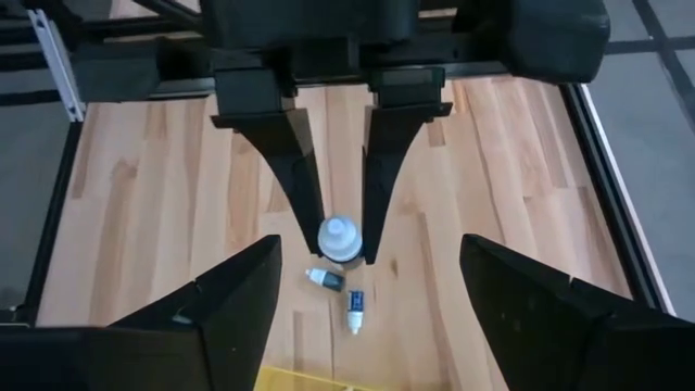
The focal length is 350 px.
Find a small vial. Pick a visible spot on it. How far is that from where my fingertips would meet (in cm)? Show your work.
Where the fingertips would meet: pixel (379, 253), depth ≈ 10.9 cm
Small vial: pixel (355, 302), depth ≈ 40.9 cm
Forward = object depth - fingertip depth = 40.9 - 10.9 = 30.0 cm
Right of the fingertips ≈ 0.1 cm
Down from the fingertips ≈ 10.8 cm
Distance = √(forward² + right² + down²) = √(30.0² + 0.1² + 10.8²) = 31.9 cm
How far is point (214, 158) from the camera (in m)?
0.506
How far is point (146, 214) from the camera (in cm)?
47.8
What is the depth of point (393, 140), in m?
0.136
